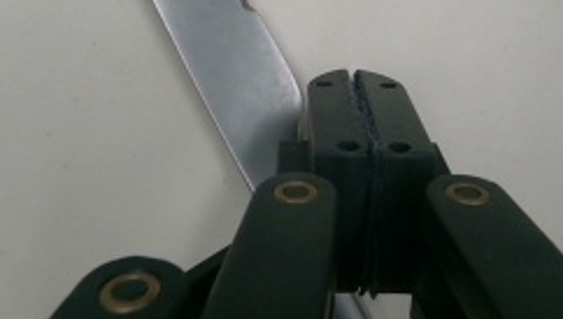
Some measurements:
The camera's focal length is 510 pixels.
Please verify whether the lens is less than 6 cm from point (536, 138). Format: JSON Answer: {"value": false}
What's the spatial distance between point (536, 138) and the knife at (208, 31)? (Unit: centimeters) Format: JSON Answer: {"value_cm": 8.3}
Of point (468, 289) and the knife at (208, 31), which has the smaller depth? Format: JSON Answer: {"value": "point (468, 289)"}
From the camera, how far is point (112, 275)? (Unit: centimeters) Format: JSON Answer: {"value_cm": 6.3}
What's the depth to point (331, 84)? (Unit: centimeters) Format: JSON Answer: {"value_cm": 9.9}
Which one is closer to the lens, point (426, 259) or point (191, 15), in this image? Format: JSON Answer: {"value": "point (426, 259)"}
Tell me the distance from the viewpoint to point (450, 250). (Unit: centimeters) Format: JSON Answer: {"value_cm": 6.6}
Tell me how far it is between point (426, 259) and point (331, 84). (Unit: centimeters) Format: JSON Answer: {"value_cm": 3.9}
